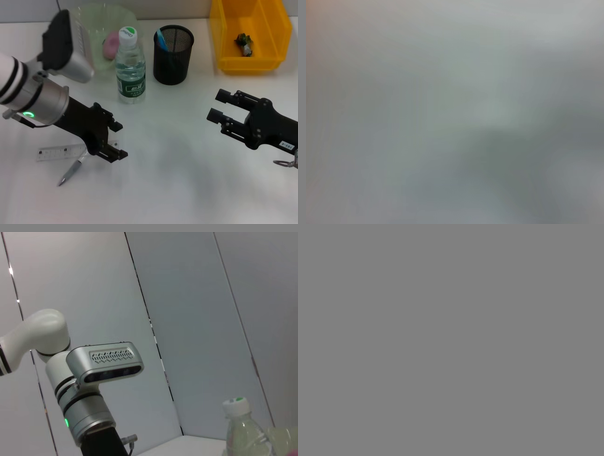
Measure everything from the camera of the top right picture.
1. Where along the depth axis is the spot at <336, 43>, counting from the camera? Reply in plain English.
By my estimate, the spot at <336, 43> is 34.2 cm from the camera.
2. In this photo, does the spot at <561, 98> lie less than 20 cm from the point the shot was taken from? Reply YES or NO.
NO
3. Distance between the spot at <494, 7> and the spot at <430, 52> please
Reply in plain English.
From the spot at <494, 7> to the spot at <430, 52> it is 8.0 cm.
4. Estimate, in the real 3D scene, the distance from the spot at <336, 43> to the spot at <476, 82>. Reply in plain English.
The distance separating the spot at <336, 43> and the spot at <476, 82> is roughly 11.3 cm.
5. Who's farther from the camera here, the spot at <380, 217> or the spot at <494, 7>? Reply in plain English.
Out of the spot at <380, 217> and the spot at <494, 7>, the one further from the camera is the spot at <494, 7>.
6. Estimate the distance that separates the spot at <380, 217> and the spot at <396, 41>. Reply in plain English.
Between the spot at <380, 217> and the spot at <396, 41>, the distance is 14.8 cm.
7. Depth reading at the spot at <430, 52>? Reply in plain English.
The estimated depth of the spot at <430, 52> from the camera is 34.8 cm.
